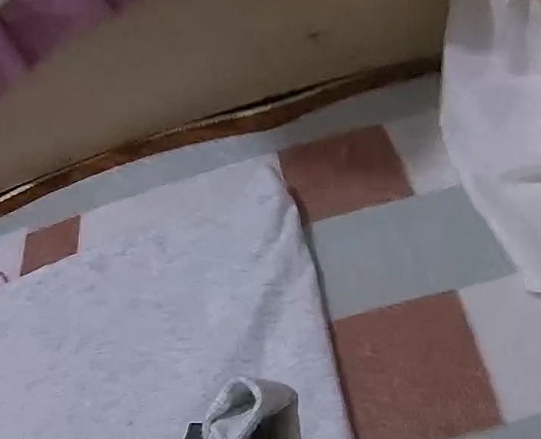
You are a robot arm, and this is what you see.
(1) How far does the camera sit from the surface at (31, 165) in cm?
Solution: 39.4 cm
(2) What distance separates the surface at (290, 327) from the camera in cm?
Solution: 26.9 cm
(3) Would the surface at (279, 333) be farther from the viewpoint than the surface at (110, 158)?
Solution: No
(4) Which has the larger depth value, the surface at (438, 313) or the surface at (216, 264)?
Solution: The surface at (216, 264)
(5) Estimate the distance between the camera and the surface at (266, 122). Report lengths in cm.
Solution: 37.8 cm
